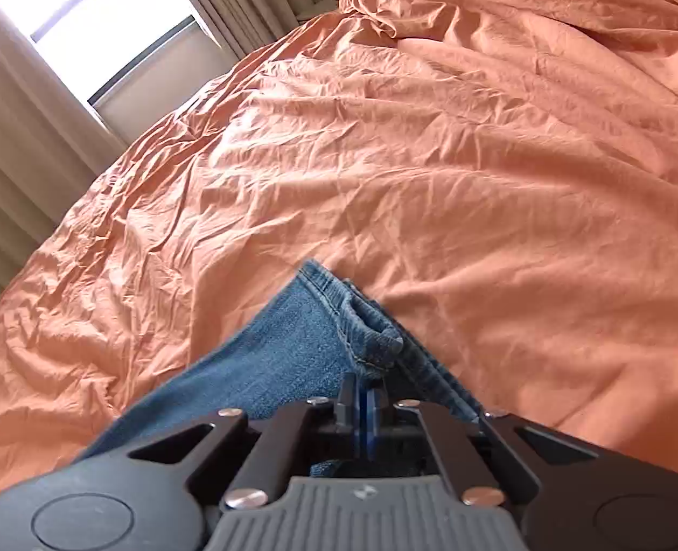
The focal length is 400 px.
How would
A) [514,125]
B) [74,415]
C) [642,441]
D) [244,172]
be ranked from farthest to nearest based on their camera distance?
[244,172]
[74,415]
[514,125]
[642,441]

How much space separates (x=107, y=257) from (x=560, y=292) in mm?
641

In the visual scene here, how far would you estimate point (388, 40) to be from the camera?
0.546m

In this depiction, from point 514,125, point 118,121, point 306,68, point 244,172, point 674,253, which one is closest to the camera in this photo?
point 674,253

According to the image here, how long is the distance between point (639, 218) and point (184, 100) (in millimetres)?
1725

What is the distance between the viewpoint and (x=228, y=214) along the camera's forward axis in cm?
44.1

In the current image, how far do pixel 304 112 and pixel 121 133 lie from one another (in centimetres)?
136.4

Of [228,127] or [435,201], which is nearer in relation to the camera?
[435,201]

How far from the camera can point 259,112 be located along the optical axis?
1.926 ft

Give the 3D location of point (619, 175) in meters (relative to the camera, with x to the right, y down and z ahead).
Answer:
(0.179, -0.066, 0.209)

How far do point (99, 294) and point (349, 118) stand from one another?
0.401 meters

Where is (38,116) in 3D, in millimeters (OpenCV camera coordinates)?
(-1168, -613, 1139)

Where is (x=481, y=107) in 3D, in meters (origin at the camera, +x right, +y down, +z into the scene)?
(0.127, -0.154, 0.328)

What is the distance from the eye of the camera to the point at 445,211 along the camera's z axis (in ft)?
0.893

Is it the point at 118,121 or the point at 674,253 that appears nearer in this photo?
the point at 674,253

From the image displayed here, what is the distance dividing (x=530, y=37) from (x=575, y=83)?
0.455ft

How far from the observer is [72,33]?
47.19 inches

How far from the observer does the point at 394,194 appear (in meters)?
0.299

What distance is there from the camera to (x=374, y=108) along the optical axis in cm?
38.9

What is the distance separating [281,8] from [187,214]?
4.409 ft

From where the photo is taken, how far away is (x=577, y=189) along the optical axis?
232 millimetres

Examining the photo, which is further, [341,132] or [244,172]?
[244,172]

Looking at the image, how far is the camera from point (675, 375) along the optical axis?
0.140 metres
